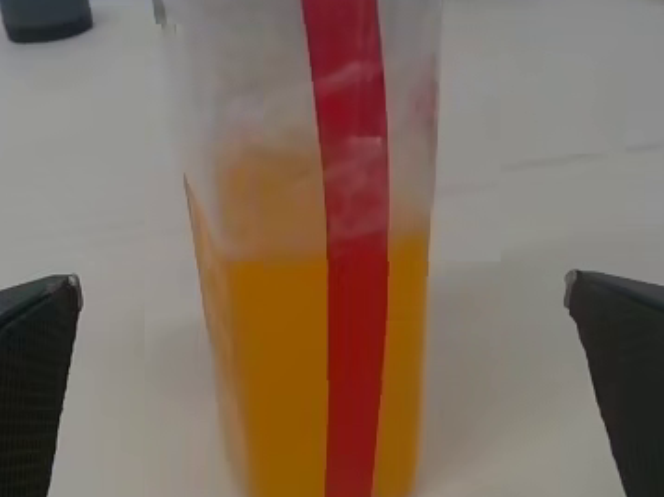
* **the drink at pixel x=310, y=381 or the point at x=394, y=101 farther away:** the drink at pixel x=310, y=381
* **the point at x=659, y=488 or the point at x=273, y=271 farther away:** the point at x=273, y=271
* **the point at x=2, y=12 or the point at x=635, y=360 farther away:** the point at x=2, y=12
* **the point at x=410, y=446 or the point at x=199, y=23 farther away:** the point at x=410, y=446
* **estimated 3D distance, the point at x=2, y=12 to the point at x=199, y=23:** 44.8 cm
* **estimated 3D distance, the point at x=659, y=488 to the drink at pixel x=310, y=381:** 7.1 cm
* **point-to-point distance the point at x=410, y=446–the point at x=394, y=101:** 8.1 cm
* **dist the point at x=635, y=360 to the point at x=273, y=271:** 6.2 cm
